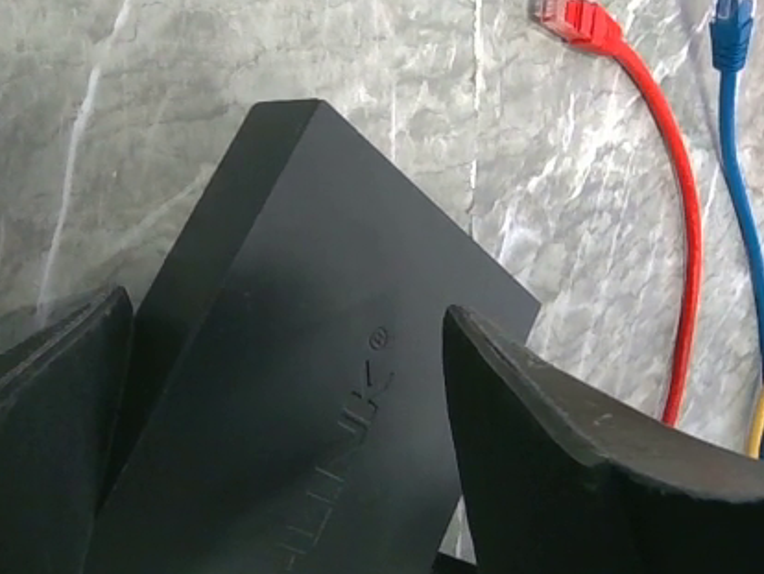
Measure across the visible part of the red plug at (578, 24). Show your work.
Physical size ≈ 1.4 cm
Edges: (570, 42), (590, 3)
Size in pixels = √((590 − 570)² + (42 − 3)²) = 44 px
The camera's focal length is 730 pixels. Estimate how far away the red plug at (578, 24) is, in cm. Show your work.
Distance from the camera = focal length × physical size ÷ size in pixels = 730 × 1.4 ÷ 44 = 23.2 cm
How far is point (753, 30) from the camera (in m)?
0.347
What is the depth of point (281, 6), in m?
0.171
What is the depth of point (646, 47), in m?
0.283
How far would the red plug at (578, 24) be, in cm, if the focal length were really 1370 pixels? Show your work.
Distance from the camera = focal length × physical size ÷ size in pixels = 1370 × 1.4 ÷ 44 = 43.6 cm
